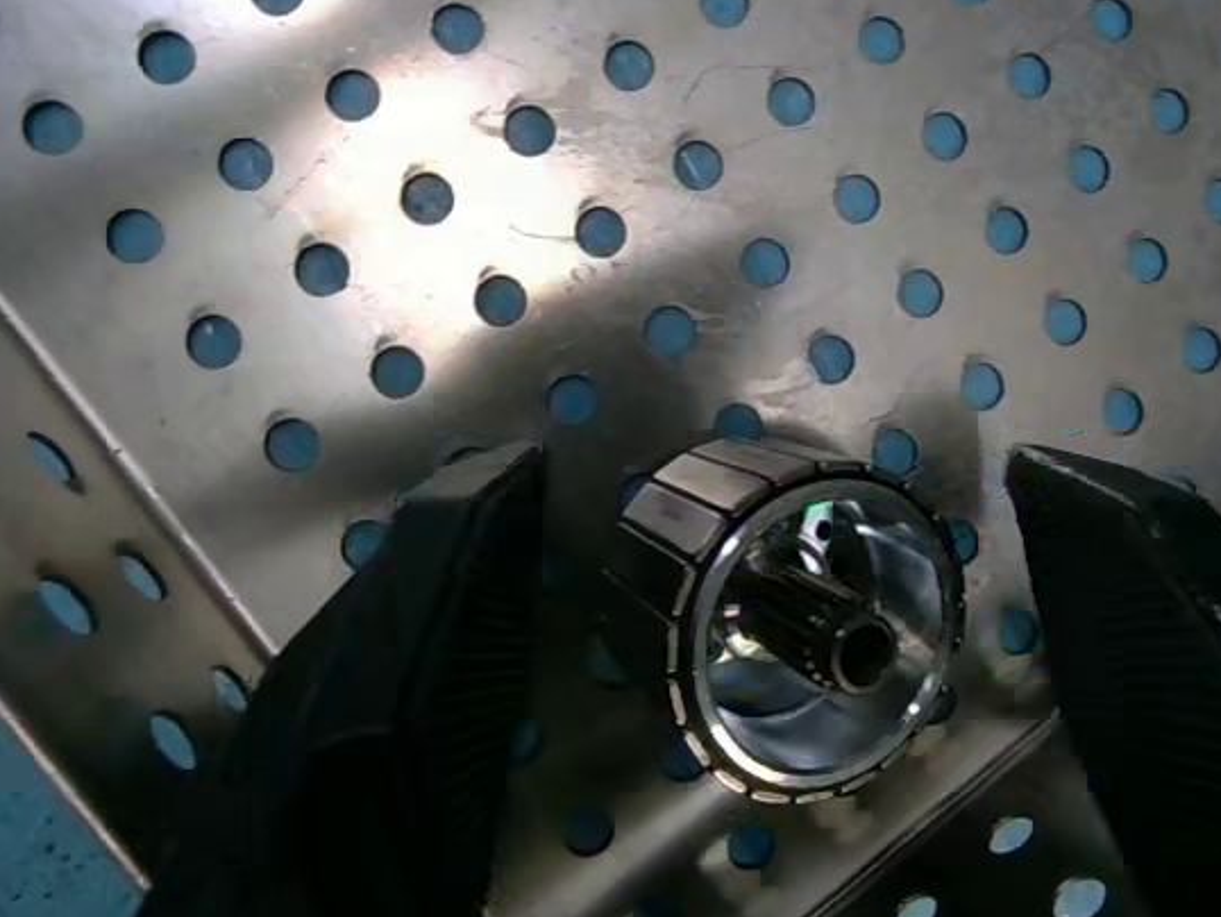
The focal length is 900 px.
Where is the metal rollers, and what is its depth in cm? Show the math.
Pixel: (800, 620)
Edge pixels: (704, 443), (888, 764)
Span in the image = √((888 − 704)² + (764 − 443)²) = 370 px
Actual span ≈ 4.1 cm
Distance = focal length × actual span / span in the image = 900 × 4.1 / 370 = 10.0 cm
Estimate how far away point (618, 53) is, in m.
0.110
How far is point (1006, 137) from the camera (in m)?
0.121
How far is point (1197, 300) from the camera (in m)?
0.128
